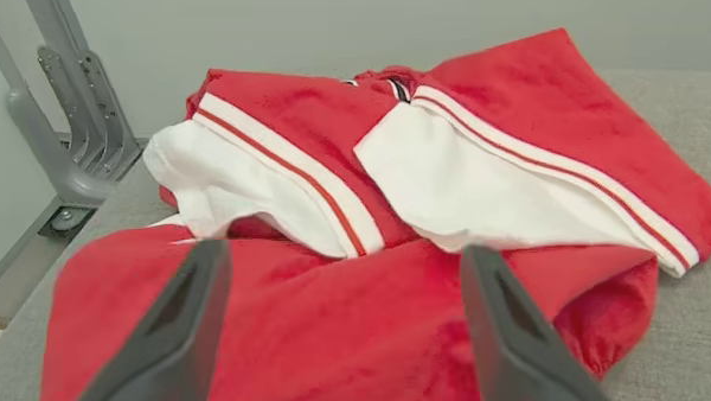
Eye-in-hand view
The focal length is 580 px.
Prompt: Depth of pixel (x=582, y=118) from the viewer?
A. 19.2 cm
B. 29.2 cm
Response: B. 29.2 cm

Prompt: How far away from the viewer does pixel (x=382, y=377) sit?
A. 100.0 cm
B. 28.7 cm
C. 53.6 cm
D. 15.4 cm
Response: D. 15.4 cm

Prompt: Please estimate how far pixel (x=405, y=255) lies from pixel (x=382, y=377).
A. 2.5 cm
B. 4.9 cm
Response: B. 4.9 cm

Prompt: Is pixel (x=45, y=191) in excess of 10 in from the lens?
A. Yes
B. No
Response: A. Yes

